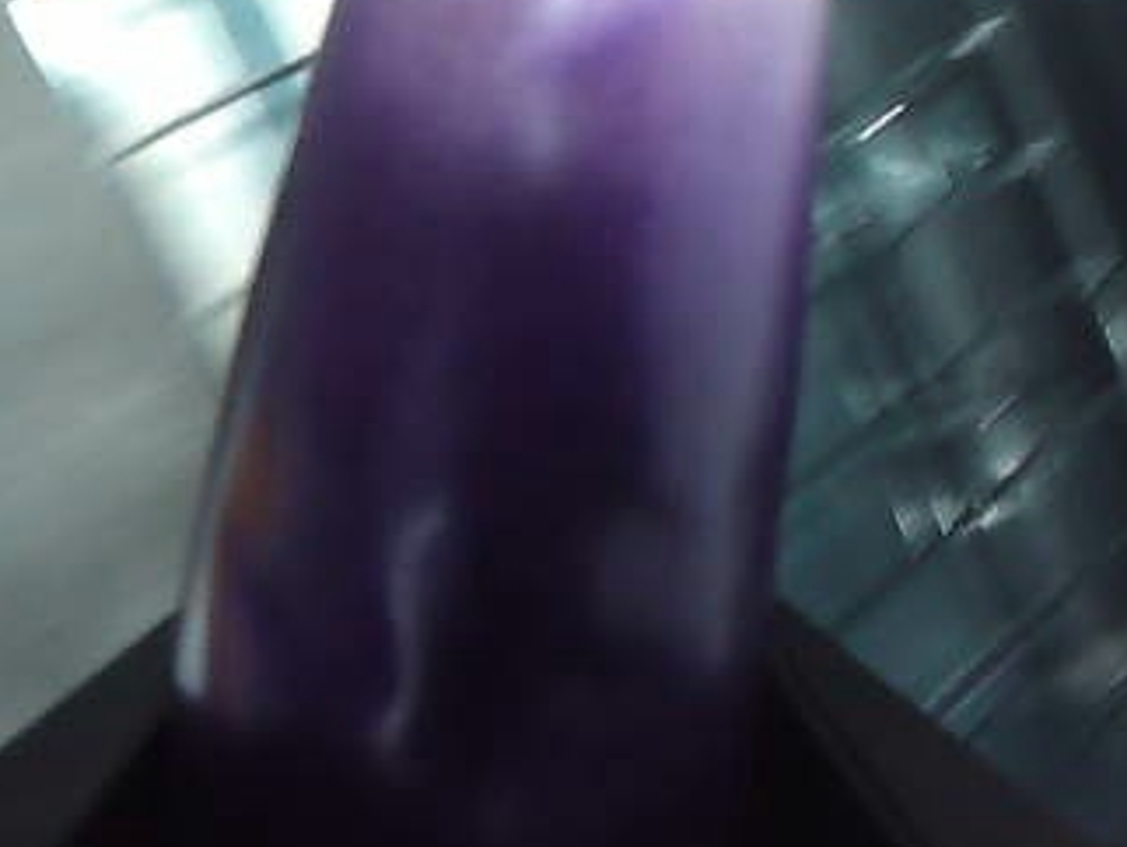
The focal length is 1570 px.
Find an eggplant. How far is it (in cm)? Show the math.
Pixel: (481, 607)
Edges: (259, 265), (804, 300)
Size in pixels = √((804 − 259)² + (300 − 265)²) = 546 px
Actual size ≈ 3.2 cm
Depth = focal length × actual size ÷ size in pixels = 1570 × 3.2 ÷ 546 = 9.2 cm
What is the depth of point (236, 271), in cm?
28.9
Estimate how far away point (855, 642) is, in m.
0.311
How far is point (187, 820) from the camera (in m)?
0.092
